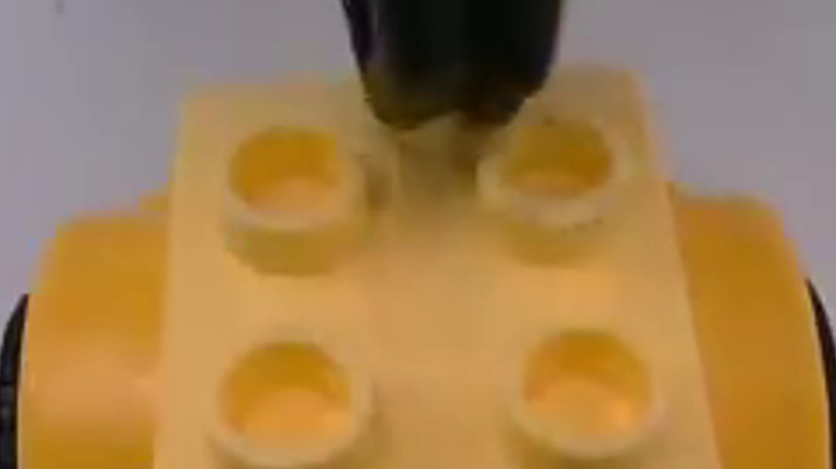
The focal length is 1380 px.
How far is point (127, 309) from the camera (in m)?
0.097
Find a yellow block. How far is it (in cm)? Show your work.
Location: (435, 460)
Endpoints: (158, 395), (699, 368)
Size in the image = √((699 - 158)² + (395 - 368)²) = 542 px
True size ≈ 3.3 cm
Distance = focal length · true size / size in the image = 1380 · 3.3 / 542 = 8.4 cm
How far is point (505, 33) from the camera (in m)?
0.078
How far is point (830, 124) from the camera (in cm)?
15.7
